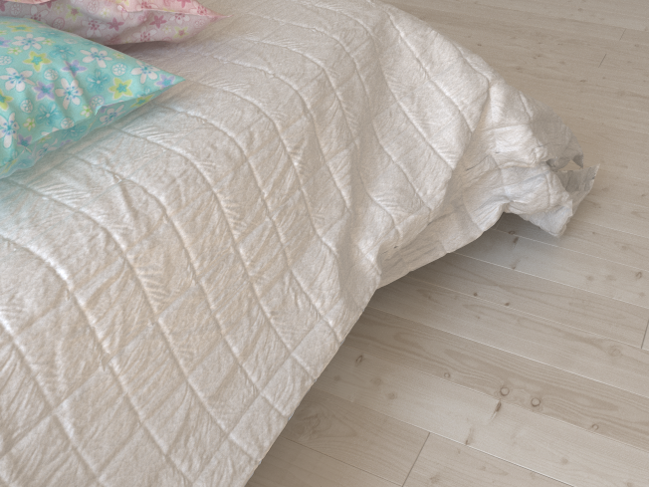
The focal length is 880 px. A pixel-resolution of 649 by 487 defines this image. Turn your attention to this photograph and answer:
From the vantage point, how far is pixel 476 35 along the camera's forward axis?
2635mm

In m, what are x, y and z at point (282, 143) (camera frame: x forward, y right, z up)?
(1.19, -0.06, 0.14)

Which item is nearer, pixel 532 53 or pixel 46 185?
pixel 46 185

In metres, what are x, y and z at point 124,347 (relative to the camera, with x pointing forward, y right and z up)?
(0.94, -0.21, -0.11)

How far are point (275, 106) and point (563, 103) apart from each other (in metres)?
1.29

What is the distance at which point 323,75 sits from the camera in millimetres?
1288

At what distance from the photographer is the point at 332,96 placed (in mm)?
1299

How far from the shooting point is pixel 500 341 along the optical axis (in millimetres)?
1542

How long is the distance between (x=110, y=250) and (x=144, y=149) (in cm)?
17

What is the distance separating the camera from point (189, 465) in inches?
38.0

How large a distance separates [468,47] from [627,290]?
113cm

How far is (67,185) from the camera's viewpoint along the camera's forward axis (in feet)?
3.26

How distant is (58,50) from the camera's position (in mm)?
1034

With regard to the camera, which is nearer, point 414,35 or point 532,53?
point 414,35

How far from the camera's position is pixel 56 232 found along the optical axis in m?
0.92

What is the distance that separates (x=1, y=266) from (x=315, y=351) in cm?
45

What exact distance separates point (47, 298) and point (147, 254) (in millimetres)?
138

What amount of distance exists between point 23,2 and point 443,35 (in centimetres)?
73

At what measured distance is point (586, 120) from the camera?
7.21ft

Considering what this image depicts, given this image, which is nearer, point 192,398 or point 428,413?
point 192,398

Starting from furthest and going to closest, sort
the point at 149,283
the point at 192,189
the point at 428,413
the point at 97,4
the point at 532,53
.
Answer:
the point at 532,53, the point at 428,413, the point at 97,4, the point at 192,189, the point at 149,283

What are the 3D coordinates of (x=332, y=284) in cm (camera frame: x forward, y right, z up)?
(123, 1, -6)

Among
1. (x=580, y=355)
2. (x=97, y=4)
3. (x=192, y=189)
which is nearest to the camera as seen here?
(x=192, y=189)
